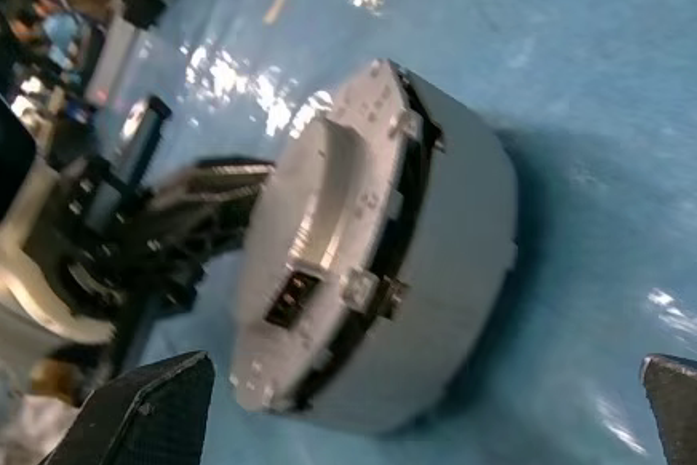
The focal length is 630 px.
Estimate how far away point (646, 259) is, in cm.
11.4
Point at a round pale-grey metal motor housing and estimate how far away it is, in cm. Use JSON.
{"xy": [381, 248], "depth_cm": 11.9}
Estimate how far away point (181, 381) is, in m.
0.088
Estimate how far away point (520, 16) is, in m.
0.164
